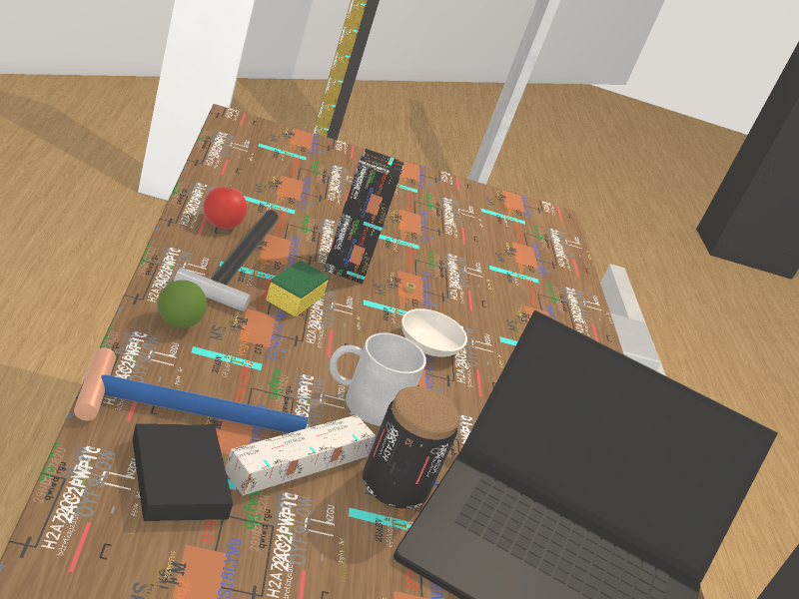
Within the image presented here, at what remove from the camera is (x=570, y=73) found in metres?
5.607

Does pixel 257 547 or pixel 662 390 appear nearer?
pixel 257 547

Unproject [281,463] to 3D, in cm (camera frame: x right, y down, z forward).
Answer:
(-13.8, 19.2, 112.7)

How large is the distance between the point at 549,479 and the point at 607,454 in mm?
82

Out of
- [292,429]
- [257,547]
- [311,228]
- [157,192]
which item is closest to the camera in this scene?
[257,547]

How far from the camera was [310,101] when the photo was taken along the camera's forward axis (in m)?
4.191

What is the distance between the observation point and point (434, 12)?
15.241ft

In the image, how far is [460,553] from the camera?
3.717 ft

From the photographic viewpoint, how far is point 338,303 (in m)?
1.517

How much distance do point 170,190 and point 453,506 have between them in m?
2.145

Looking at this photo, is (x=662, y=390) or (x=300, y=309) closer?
(x=662, y=390)

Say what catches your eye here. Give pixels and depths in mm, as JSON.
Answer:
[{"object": "box", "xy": [364, 215], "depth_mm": 1527}, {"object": "jar", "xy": [410, 447], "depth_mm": 1123}]

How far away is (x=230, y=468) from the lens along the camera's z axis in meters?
1.129

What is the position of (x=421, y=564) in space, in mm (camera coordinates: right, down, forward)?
(26, 302, 1099)

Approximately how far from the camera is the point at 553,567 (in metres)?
1.161

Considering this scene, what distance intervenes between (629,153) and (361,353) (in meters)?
3.957

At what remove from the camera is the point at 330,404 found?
51.36 inches

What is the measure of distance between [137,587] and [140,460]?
15.8 cm
